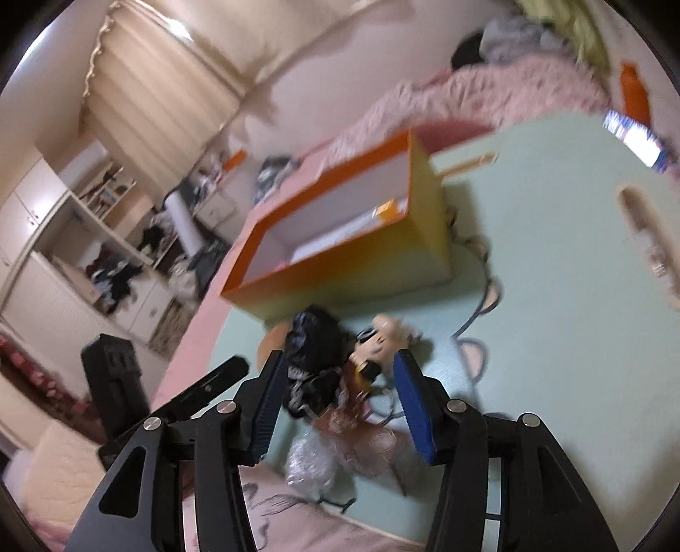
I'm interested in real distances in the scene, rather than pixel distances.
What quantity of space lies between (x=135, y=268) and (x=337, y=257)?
220.7 cm

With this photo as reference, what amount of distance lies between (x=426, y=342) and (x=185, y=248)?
6.461 feet

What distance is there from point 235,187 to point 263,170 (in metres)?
0.23

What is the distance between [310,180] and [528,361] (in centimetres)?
118.9

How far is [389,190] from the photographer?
0.922ft

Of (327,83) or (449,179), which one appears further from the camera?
(327,83)

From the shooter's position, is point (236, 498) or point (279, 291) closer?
point (236, 498)

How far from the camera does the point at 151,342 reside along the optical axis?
5.353ft

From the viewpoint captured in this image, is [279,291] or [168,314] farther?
[168,314]

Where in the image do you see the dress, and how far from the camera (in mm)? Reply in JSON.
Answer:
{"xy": [315, 361], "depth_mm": 183}

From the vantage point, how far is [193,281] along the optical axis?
167.3 centimetres

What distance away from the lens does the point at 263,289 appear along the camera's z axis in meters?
0.25

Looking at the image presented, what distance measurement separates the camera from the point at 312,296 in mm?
248

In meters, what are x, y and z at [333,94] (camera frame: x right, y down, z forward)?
(-0.042, -1.053, 1.137)

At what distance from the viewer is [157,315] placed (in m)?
1.73

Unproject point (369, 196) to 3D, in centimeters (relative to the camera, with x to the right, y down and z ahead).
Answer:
(3.3, -10.7, 29.1)

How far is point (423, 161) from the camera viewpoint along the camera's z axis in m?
0.22

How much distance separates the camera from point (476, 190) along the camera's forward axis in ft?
0.71
